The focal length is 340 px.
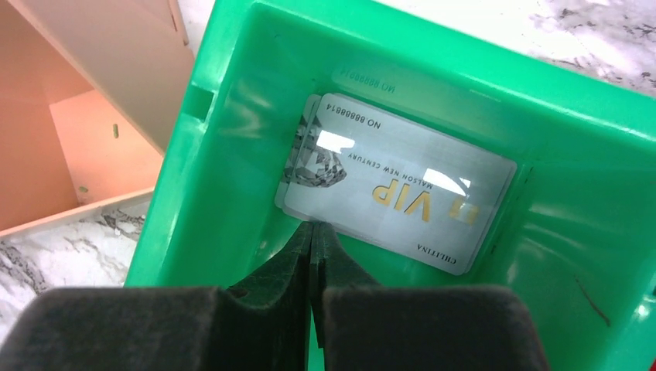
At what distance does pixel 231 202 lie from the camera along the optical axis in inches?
4.21

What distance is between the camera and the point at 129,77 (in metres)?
0.106

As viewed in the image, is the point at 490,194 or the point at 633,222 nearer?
the point at 633,222

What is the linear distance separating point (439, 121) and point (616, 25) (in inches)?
3.40

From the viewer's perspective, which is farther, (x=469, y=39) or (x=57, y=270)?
(x=57, y=270)

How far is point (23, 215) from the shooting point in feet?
0.467

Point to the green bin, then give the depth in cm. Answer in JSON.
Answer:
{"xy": [231, 147], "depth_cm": 9.1}

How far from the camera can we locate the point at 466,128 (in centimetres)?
12.6

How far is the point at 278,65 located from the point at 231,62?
0.026m

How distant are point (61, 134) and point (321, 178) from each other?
135 millimetres

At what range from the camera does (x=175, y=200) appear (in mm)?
80

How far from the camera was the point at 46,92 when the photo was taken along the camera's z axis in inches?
6.19

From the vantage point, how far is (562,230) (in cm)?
10.5

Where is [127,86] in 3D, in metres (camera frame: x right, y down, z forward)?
(-0.064, -0.032, 0.104)

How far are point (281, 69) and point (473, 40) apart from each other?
0.186 ft

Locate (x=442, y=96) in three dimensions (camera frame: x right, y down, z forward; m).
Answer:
(0.030, -0.024, 0.088)

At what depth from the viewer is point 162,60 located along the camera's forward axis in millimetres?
129

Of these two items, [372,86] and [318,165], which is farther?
[318,165]
